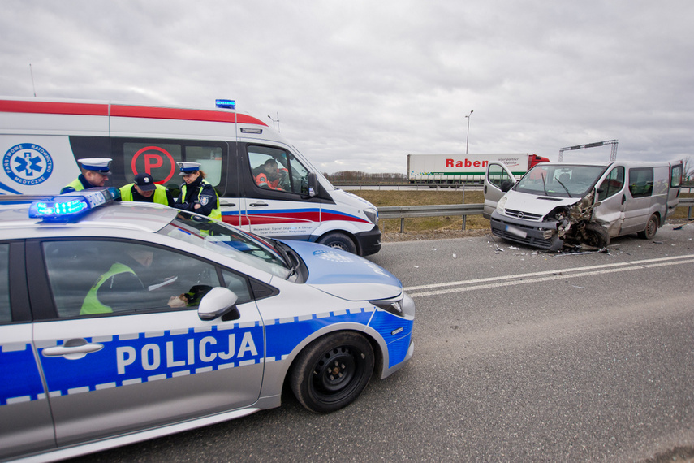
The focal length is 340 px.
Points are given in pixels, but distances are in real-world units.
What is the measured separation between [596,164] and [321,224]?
6.57m

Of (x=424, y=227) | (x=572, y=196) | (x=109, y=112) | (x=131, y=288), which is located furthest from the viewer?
(x=424, y=227)

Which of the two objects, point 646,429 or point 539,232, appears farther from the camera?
point 539,232

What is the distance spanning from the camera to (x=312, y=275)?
8.36ft

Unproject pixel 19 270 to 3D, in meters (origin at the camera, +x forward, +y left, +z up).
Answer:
(1.80, 1.75, -0.21)

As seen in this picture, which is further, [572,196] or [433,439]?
[572,196]

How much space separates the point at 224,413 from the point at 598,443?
7.94 feet

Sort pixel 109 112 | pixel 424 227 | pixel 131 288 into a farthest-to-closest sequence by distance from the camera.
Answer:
pixel 424 227, pixel 109 112, pixel 131 288

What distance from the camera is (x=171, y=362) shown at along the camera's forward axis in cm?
192

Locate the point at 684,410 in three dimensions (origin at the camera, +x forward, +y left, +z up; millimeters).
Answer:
(2488, -2492, -1321)

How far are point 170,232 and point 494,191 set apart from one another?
28.9 feet

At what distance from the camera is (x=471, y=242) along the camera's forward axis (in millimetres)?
8141

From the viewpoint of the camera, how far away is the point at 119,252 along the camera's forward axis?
2000 mm

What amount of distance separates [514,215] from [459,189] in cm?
3085

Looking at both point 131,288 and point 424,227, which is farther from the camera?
point 424,227

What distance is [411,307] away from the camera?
2.79 meters

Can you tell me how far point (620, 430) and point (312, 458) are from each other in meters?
2.09

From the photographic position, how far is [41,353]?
5.56 ft

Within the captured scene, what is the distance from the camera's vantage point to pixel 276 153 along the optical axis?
5.21 metres

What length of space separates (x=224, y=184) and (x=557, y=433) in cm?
471

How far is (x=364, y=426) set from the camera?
2330 millimetres

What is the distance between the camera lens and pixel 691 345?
134 inches

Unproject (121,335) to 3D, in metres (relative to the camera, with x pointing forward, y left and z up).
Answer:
(1.82, 1.22, -0.56)
